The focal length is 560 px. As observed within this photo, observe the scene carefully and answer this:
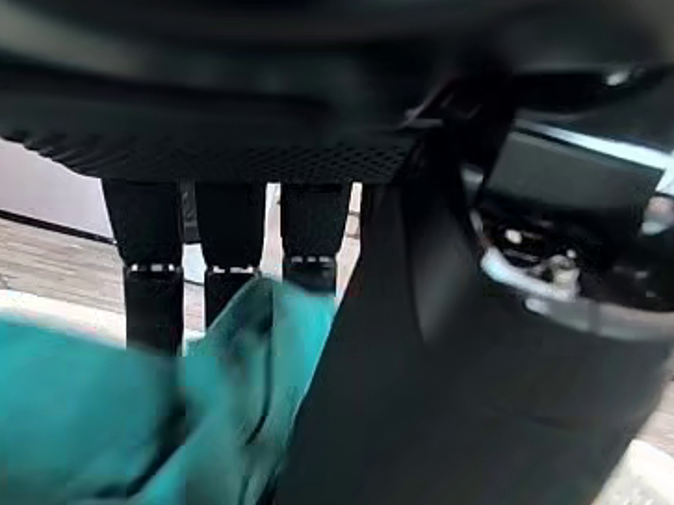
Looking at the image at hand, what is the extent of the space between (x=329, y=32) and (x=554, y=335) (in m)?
0.035

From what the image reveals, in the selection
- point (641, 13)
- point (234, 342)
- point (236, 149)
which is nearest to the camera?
point (641, 13)

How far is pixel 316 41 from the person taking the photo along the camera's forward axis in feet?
0.174

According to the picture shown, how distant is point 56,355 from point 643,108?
9.5 centimetres

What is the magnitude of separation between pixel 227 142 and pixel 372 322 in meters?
0.029

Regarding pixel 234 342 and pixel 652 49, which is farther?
pixel 234 342

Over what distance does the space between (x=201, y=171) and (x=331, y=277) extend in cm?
5.1

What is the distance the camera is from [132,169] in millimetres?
84

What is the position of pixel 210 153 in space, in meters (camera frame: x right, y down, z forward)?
(-0.018, -0.014, 0.081)

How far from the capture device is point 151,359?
4.01 inches

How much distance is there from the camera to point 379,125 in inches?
2.66

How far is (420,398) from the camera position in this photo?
0.199 feet

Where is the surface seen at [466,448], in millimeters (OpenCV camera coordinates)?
(14, 21, 62)

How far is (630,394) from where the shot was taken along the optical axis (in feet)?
0.198

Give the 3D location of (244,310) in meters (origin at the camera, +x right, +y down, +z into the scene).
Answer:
(-0.019, 0.012, 0.113)

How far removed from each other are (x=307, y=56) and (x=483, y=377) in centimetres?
3.6

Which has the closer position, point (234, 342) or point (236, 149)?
point (236, 149)

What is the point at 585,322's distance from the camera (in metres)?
0.056

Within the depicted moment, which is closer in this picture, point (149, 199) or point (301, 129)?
point (301, 129)

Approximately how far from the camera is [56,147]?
74 mm

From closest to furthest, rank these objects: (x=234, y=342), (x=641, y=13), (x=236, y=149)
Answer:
(x=641, y=13), (x=236, y=149), (x=234, y=342)

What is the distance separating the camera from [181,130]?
67mm
